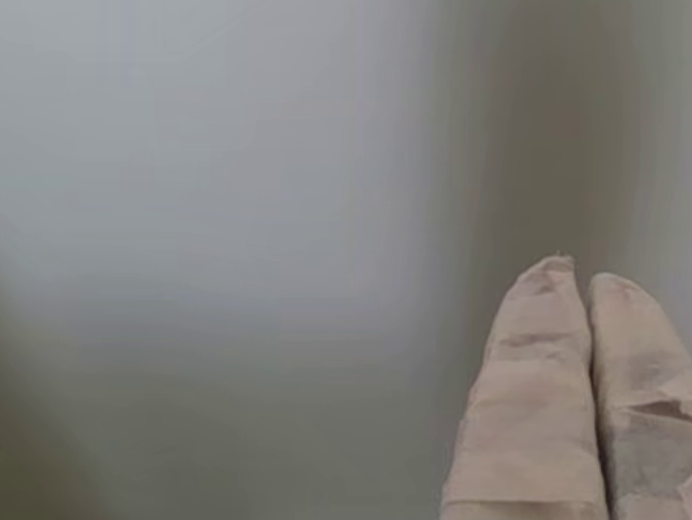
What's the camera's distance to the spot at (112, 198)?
Close to 0.541 meters.
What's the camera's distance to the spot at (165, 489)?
Close to 0.746 meters.
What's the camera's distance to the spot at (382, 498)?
Close to 0.725 meters.
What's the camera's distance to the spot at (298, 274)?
Close to 0.564 meters.
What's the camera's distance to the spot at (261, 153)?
Close to 0.508 meters.
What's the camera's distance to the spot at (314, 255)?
Close to 0.552 meters.
